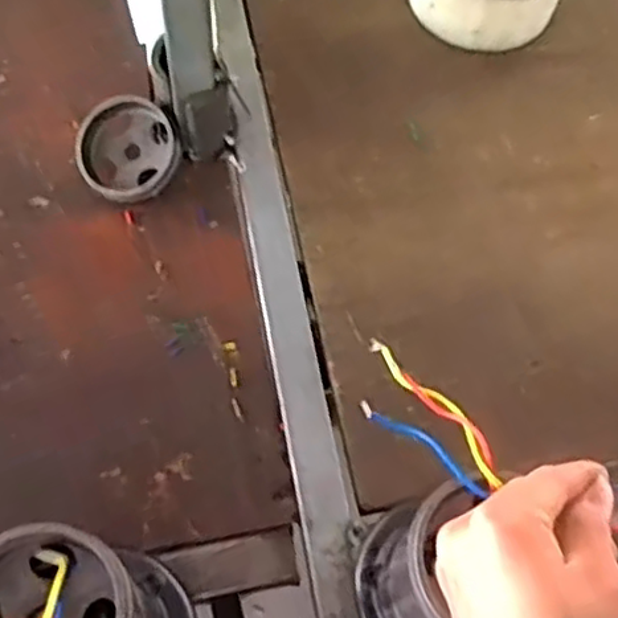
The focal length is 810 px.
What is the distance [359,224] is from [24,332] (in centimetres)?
29.8

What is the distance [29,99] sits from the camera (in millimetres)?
766

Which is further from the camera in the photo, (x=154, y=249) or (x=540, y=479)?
(x=154, y=249)

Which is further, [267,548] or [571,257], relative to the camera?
[571,257]

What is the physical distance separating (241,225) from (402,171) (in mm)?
157

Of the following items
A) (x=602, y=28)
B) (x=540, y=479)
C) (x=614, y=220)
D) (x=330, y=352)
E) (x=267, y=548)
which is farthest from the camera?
(x=602, y=28)

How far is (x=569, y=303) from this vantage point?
2.279 feet

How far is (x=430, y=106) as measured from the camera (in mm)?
770

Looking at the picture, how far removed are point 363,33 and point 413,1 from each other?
6.3cm

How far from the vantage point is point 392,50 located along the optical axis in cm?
79.4

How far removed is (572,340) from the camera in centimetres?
67.9

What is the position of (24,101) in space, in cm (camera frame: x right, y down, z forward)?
(-27.3, -19.9, 76.5)

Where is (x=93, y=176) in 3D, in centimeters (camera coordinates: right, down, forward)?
(-19.2, -11.8, 71.2)

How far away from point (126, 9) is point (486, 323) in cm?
47.1

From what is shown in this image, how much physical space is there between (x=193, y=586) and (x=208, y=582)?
1.0 centimetres

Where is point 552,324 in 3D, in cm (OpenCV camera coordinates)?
(20.6, 1.3, 68.4)

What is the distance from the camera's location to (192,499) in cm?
61.2

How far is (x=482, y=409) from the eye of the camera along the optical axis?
639 mm

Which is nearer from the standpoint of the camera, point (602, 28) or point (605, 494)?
point (605, 494)

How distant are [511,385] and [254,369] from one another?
20.6 cm

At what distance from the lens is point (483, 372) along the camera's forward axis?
654 mm

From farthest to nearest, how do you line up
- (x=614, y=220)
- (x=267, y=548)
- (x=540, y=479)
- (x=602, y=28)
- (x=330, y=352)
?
1. (x=602, y=28)
2. (x=614, y=220)
3. (x=330, y=352)
4. (x=267, y=548)
5. (x=540, y=479)

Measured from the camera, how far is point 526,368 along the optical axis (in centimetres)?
66.1
